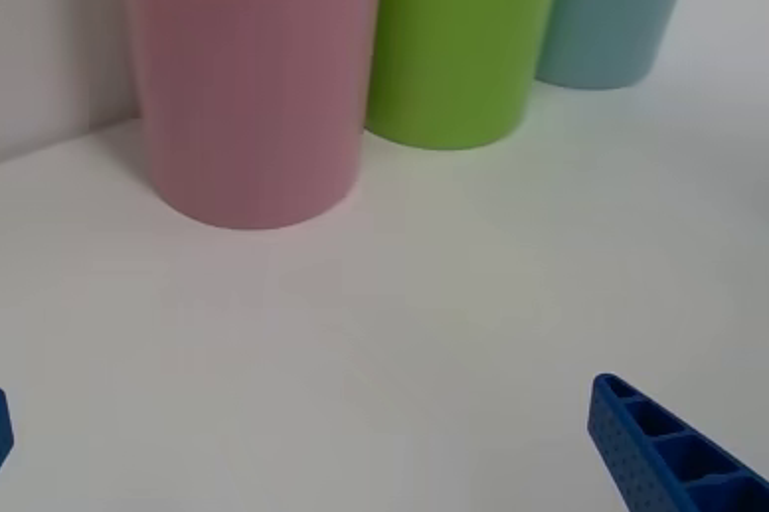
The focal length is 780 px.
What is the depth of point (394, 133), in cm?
58.0
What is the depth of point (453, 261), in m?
0.475
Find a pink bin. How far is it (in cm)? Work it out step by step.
Position in the image: (252, 38)
Endpoints: (128, 11), (373, 20)
Size in pixels = √((373 − 128)² + (20 − 11)²) = 245 px
Real size ≈ 14.2 cm
Distance = focal length × real size ÷ size in pixels = 780 × 14.2 ÷ 245 = 45.2 cm
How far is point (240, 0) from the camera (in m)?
0.401
